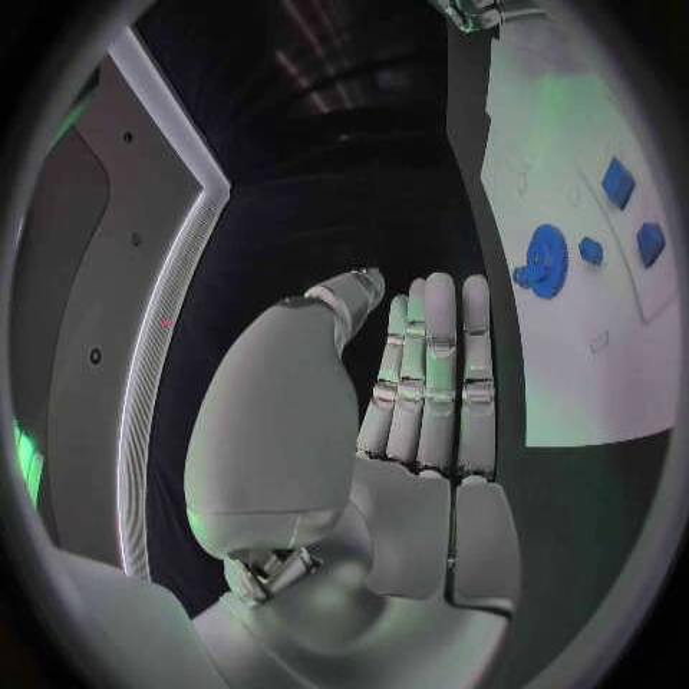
The spot at pixel (200,168) sits 114.0 centimetres from the camera.
A string stretched from the spot at pixel (511,247) to the spot at pixel (507,216) would measure 4.4 centimetres.
In camera coordinates, the spot at pixel (508,231) has a depth of 21.6 centimetres.
In camera coordinates, the spot at pixel (511,247) has a depth of 21.3 centimetres.
From the lens, the spot at pixel (507,216) is about 21.4 centimetres away.
The depth of the spot at pixel (201,210) is 122.5 centimetres.
